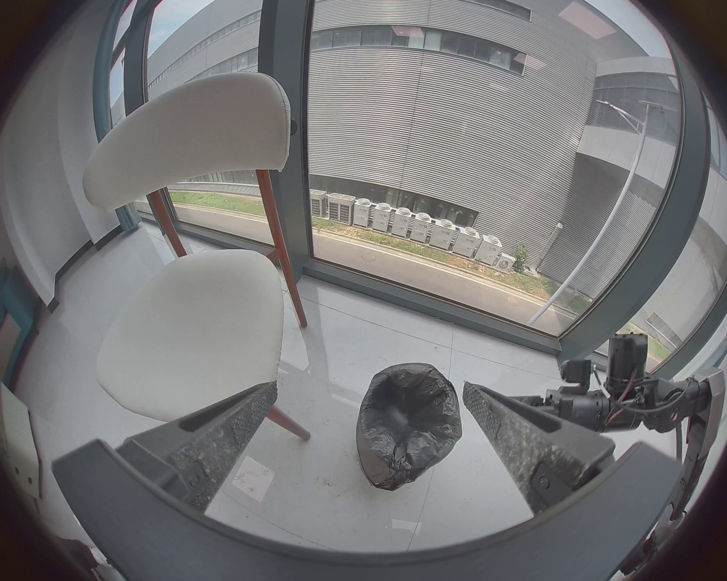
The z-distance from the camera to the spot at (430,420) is 400 millimeters.
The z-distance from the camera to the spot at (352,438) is 507 millimeters.
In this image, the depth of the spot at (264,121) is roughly 192 millimeters.
